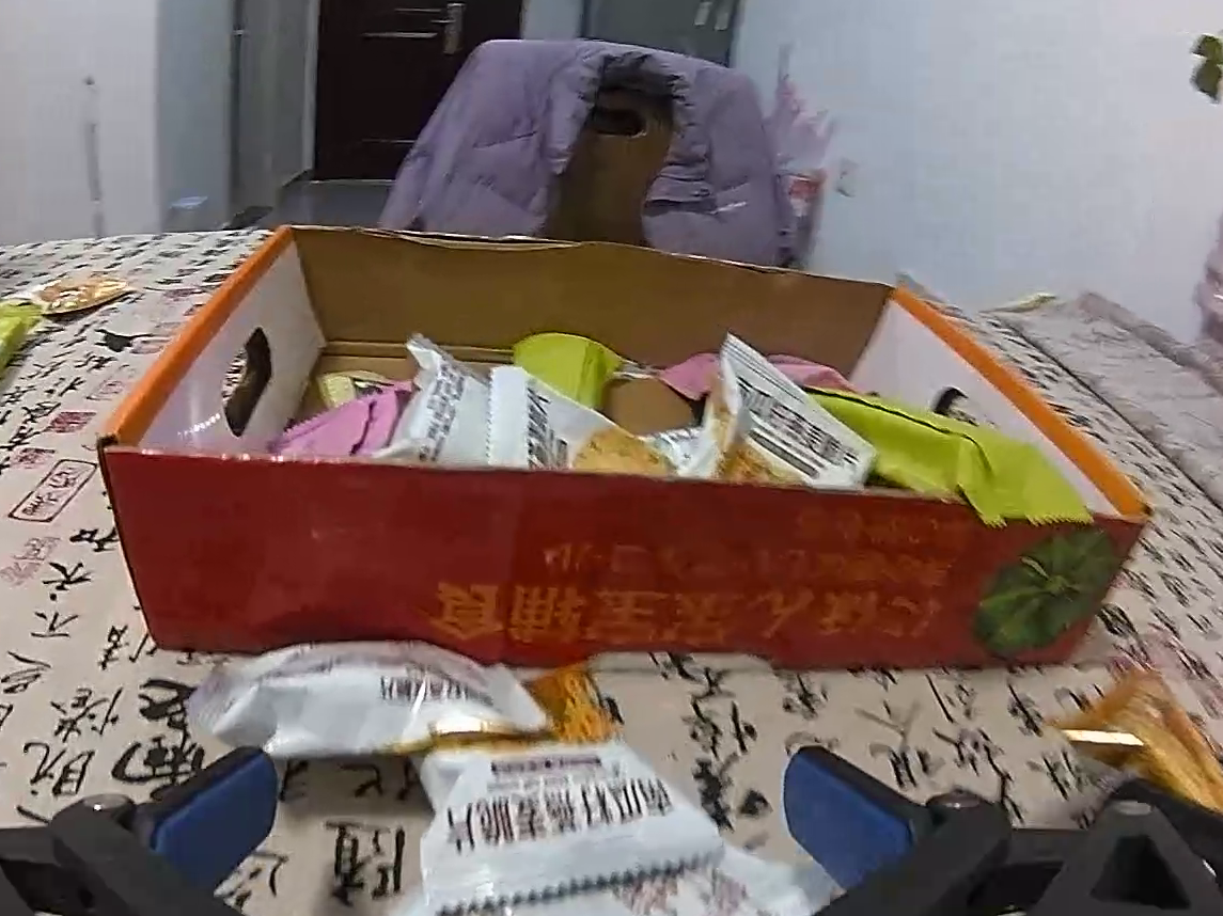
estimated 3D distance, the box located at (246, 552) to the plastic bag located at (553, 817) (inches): 4.1
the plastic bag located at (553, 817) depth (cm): 16.2
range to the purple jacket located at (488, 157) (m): 1.058
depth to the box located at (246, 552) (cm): 20.1
